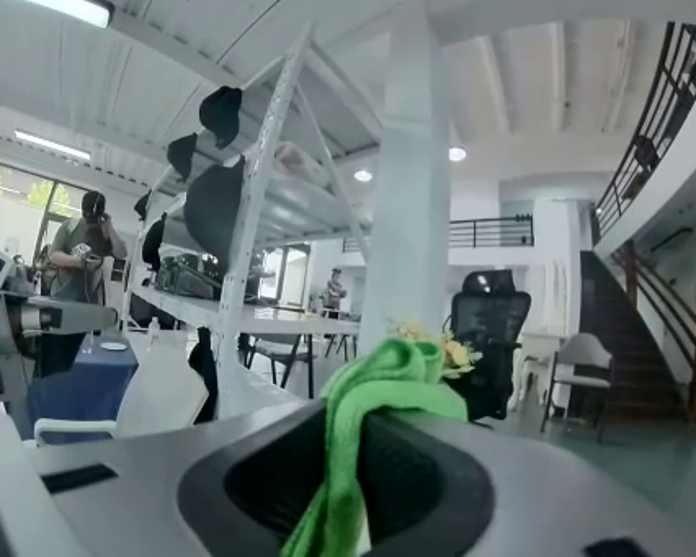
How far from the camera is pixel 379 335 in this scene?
757mm

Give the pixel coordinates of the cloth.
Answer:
(340, 513)

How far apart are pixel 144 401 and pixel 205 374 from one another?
29.4 centimetres

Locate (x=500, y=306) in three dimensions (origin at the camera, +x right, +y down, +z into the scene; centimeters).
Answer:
(89.5, 16.4, 130.5)

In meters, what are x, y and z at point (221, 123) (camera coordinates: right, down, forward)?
(-0.422, -0.519, 0.686)

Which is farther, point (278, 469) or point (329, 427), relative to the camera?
point (329, 427)

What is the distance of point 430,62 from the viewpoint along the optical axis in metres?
0.819

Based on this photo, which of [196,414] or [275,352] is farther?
[275,352]

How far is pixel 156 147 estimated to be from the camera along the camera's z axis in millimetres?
2538

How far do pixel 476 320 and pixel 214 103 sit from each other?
1686 mm

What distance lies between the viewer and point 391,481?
7.5 cm

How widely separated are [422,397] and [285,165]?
66.3cm

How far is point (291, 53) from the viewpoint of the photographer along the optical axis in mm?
574

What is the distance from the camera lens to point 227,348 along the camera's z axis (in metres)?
0.469

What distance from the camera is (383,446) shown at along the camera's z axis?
82mm

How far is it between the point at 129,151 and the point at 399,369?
3.923 meters

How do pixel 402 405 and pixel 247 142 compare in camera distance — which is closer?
pixel 402 405

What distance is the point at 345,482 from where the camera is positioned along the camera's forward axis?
0.089 meters
